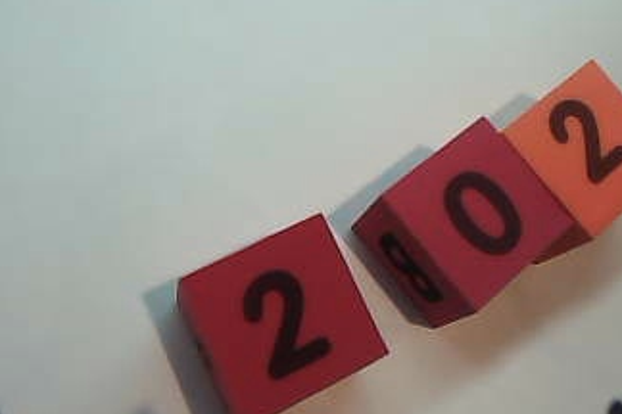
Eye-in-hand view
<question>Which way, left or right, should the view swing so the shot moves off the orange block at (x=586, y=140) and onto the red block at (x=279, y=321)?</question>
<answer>left</answer>
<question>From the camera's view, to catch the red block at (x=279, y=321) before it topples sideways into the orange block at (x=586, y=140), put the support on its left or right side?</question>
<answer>right</answer>
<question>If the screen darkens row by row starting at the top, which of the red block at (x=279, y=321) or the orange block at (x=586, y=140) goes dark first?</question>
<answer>the orange block</answer>
